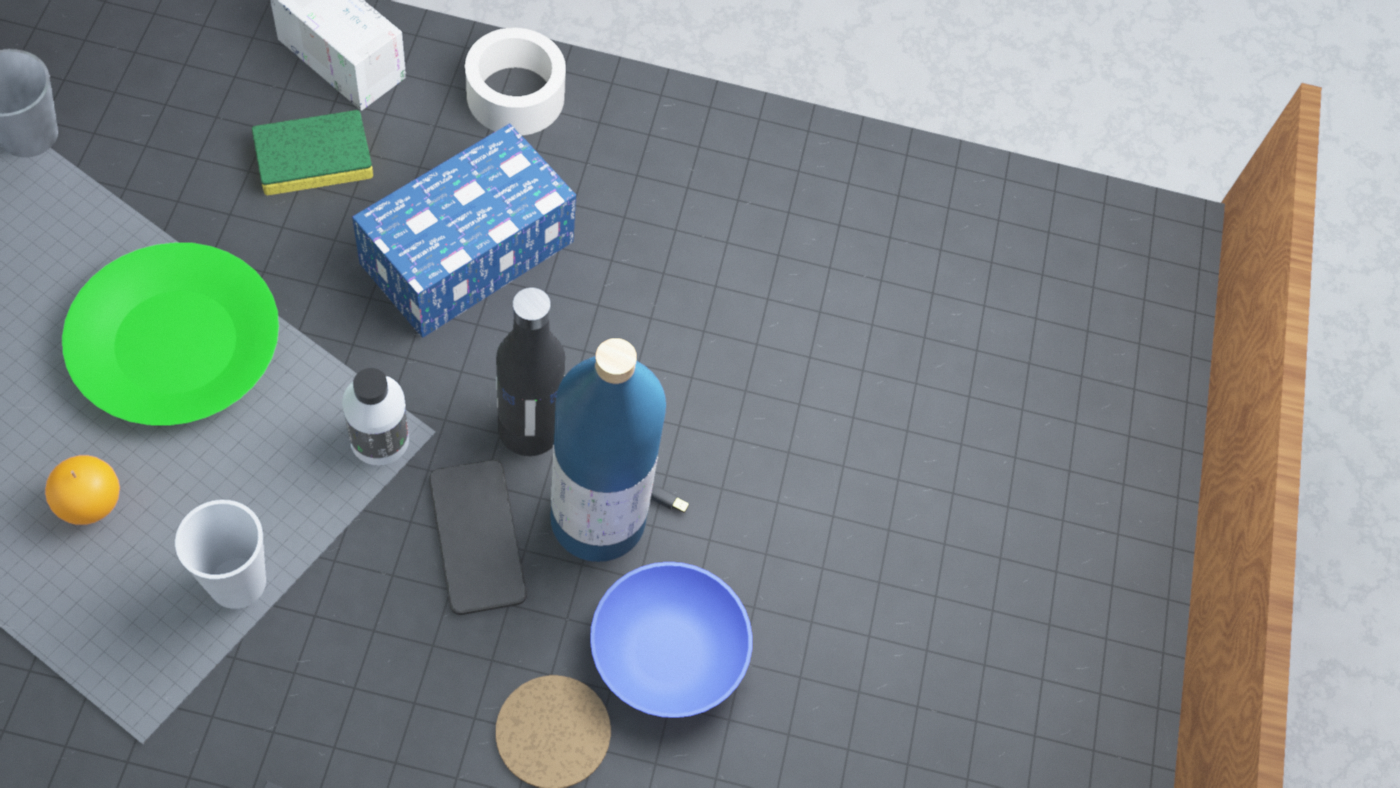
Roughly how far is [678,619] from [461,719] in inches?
8.27

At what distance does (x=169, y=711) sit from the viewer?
1394 mm

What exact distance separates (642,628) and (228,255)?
53.7 cm

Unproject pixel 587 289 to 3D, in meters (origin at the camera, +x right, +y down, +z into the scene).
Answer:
(-0.111, -0.103, 1.628)

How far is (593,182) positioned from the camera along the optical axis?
1687 millimetres

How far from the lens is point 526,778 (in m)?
1.397

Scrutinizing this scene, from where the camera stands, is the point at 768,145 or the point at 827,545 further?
the point at 768,145

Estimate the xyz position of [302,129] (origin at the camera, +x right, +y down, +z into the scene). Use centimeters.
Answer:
(-39.9, -26.6, 165.2)

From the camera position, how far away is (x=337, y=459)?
59.64 inches

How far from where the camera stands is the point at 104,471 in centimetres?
143.7

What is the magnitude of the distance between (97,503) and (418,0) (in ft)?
4.303

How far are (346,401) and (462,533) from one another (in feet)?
0.520

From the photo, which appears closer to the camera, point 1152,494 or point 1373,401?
point 1152,494

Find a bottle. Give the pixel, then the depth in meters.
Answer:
(529,377), 1.408 meters

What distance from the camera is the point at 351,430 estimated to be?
4.822 feet

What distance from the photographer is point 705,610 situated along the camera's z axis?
147.4 cm

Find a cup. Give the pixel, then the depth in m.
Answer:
[19,93], 1.629 m

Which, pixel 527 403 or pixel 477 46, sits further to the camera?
pixel 477 46

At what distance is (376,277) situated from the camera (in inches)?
62.74
